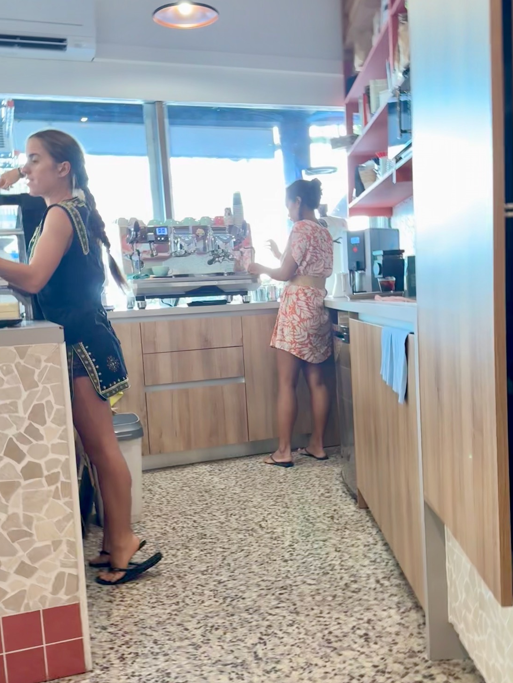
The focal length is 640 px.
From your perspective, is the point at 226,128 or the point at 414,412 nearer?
the point at 414,412

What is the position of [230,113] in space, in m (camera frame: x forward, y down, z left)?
(4.26, -1.49, 0.17)

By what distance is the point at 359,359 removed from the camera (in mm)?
2270

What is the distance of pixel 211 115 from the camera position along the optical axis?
4.24 meters

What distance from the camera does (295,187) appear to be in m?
3.32

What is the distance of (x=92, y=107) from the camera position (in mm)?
4010

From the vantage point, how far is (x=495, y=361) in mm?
967

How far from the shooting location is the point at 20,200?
203cm

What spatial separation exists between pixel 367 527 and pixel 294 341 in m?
1.18

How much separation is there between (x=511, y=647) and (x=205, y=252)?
9.16ft

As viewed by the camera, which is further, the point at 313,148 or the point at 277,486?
the point at 313,148

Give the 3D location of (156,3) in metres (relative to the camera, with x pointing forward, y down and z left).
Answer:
(3.86, -1.99, 0.59)

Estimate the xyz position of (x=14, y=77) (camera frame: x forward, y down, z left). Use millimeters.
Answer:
(3672, -1474, 1353)

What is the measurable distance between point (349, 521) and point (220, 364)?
1.30 metres

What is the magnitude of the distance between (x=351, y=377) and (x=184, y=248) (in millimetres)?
1503

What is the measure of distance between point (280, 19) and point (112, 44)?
1.07 metres

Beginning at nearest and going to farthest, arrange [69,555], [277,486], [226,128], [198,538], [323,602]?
[69,555] → [323,602] → [198,538] → [277,486] → [226,128]

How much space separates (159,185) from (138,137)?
0.32m

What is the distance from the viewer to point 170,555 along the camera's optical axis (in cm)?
222

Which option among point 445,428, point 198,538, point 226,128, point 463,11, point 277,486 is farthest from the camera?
point 226,128

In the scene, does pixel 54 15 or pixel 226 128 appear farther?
pixel 226 128

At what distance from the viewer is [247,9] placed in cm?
401

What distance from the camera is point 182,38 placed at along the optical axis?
391cm
